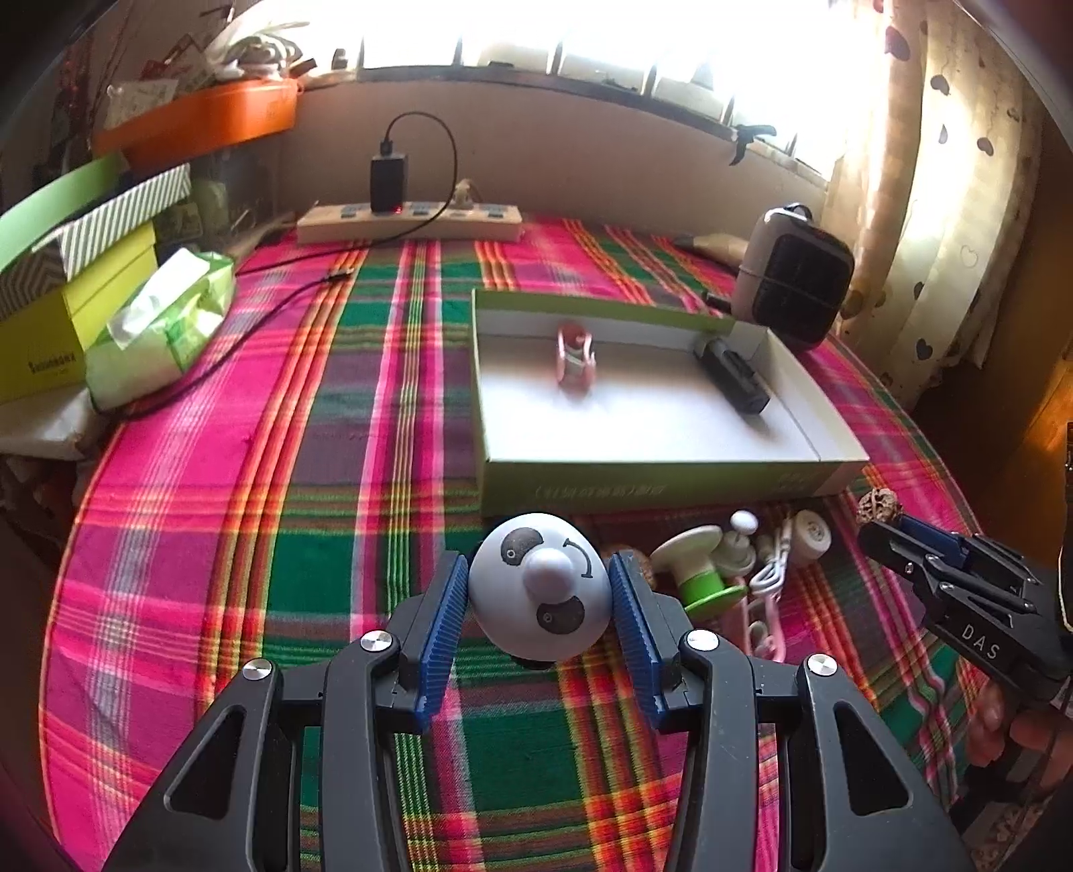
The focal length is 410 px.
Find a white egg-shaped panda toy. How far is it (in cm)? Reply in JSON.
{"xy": [538, 579], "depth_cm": 10.4}
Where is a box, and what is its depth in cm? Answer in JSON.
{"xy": [654, 437], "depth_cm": 22.8}
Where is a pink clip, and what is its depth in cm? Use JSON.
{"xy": [575, 358], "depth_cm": 24.6}
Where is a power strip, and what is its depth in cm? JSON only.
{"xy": [326, 222], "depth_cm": 35.2}
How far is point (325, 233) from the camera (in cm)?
36.0
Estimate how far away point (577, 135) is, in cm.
45.4
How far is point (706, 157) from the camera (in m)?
0.476
